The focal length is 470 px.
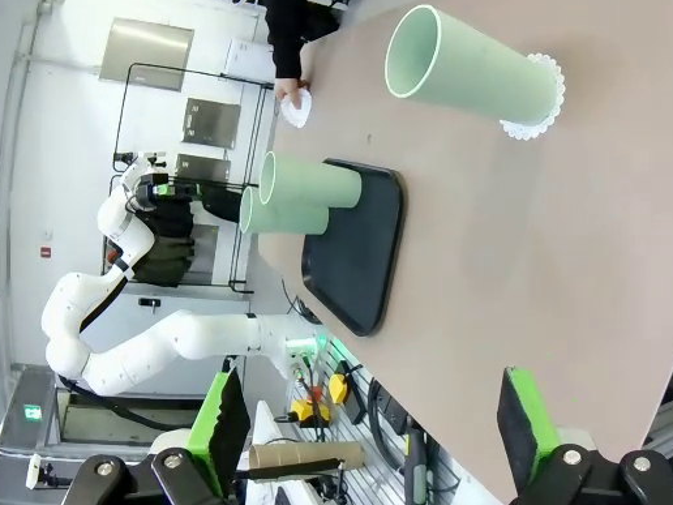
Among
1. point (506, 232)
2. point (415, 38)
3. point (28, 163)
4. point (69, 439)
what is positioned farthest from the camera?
point (69, 439)

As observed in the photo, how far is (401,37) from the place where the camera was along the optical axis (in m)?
0.415

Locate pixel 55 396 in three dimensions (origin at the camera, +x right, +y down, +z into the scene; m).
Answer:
(-3.084, 1.557, 4.386)

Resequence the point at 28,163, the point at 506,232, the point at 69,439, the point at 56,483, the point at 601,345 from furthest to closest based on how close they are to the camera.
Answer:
the point at 69,439
the point at 28,163
the point at 56,483
the point at 506,232
the point at 601,345

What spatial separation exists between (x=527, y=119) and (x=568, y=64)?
0.239ft

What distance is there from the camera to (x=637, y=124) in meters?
0.339

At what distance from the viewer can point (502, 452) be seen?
45.5 cm

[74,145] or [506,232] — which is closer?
[506,232]

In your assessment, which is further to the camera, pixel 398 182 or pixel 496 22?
pixel 398 182

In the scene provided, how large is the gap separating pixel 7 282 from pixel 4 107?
5.567 ft

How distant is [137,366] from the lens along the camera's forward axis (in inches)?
42.49

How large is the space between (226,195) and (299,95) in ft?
10.969

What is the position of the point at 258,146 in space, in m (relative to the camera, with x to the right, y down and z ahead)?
(-0.768, -1.032, 4.533)

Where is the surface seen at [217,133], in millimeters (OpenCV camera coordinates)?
(-1155, -1134, 4368)

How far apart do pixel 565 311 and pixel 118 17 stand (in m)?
4.627

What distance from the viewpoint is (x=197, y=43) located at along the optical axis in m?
4.078

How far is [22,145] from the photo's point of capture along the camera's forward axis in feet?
12.184

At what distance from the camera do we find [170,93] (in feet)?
13.490

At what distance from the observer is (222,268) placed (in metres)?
4.700

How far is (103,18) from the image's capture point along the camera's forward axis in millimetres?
3697

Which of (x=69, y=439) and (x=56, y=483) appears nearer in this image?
(x=56, y=483)

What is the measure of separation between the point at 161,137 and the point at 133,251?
332.9cm

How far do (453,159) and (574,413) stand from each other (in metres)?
0.337
